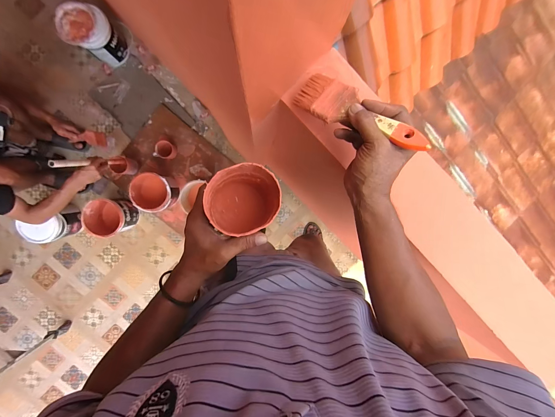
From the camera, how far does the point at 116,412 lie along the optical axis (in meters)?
0.18

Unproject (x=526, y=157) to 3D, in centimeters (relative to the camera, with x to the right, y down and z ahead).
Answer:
(184.2, -37.7, 179.6)

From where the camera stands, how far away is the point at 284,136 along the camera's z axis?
52.07 inches

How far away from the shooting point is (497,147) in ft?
5.50

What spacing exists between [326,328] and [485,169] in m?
2.08

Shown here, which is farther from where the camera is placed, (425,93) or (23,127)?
(425,93)

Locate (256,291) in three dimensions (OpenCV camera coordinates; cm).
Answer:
(-3.0, 11.8, 34.6)

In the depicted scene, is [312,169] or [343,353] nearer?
[343,353]

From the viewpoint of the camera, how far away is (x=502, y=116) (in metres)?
1.78

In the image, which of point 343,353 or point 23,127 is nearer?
point 343,353

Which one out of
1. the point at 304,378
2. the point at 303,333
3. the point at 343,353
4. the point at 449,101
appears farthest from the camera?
the point at 449,101

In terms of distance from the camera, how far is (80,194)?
1.27 meters

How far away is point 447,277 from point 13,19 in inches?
84.12

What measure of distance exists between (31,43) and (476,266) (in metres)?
2.03

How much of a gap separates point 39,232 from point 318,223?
1.36m

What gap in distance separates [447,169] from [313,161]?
1.06 meters

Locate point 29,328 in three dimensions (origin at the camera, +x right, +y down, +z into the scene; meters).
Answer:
(-1.347, 0.648, 1.315)

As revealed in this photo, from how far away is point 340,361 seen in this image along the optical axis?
0.22 m

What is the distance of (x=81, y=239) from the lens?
128.9 cm

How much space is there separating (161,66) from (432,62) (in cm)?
130.4

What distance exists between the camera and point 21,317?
4.254 ft

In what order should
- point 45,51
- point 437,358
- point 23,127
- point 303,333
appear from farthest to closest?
point 45,51
point 23,127
point 437,358
point 303,333

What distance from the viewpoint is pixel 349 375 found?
0.665ft
